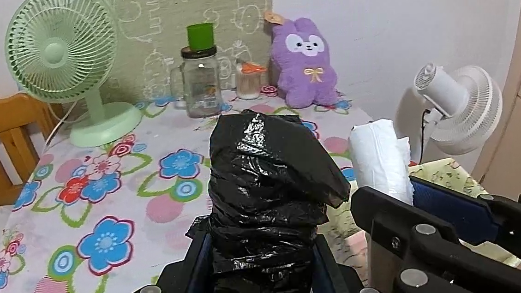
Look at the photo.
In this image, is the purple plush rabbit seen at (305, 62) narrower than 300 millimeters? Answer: Yes
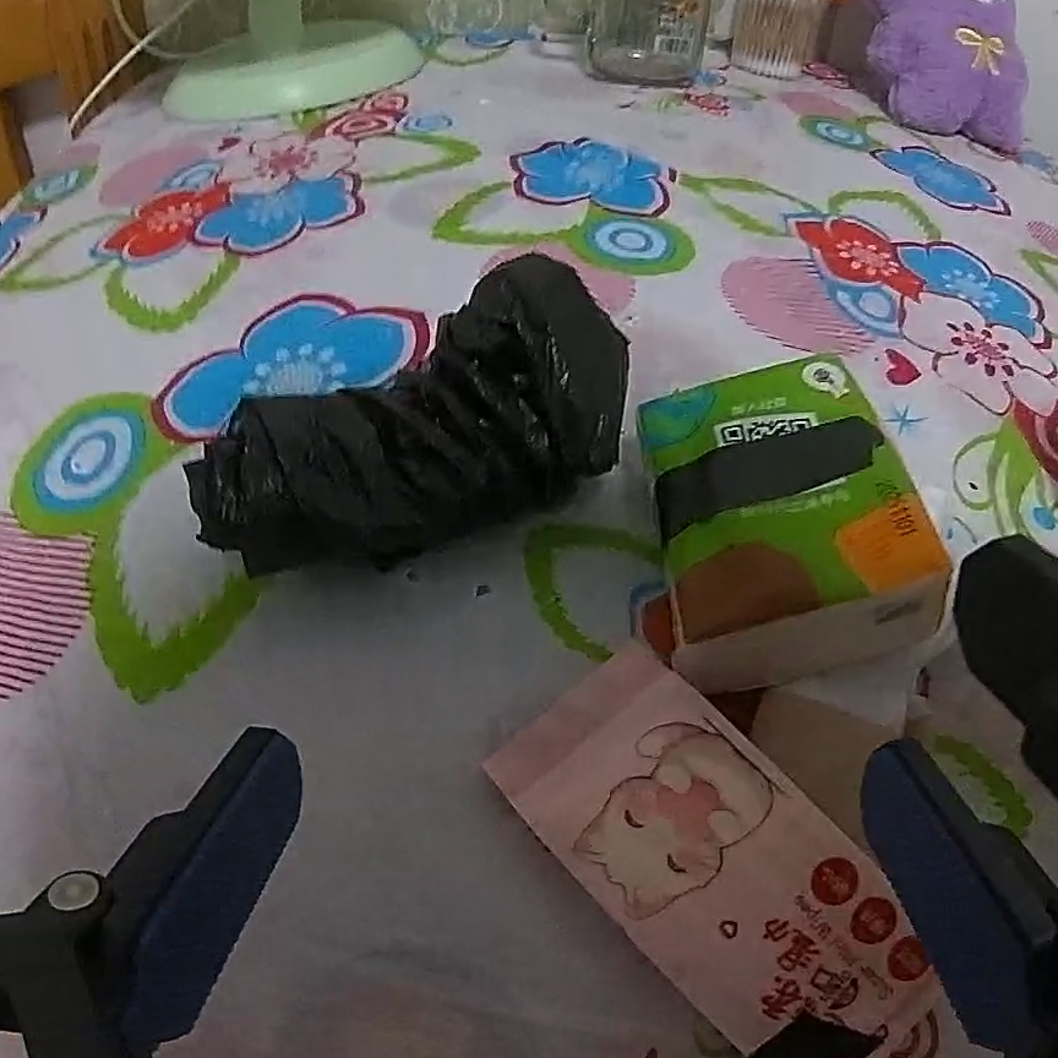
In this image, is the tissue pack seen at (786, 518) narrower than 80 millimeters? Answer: Yes
